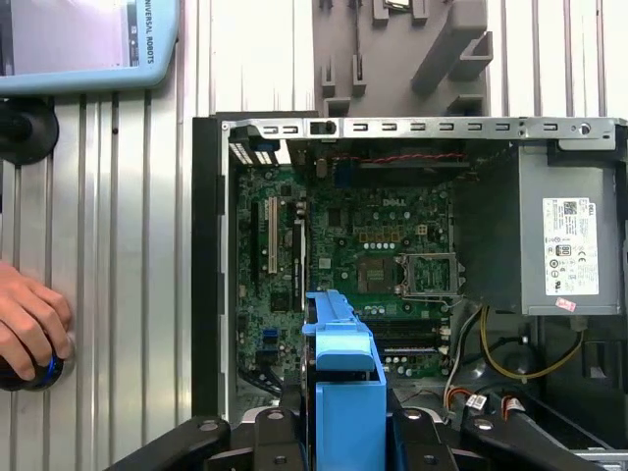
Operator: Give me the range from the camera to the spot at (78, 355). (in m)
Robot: approximately 0.466 metres
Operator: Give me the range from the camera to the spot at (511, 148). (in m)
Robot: approximately 0.321 metres
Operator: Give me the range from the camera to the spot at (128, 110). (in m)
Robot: approximately 0.476 metres
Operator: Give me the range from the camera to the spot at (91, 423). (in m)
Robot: approximately 0.462 metres
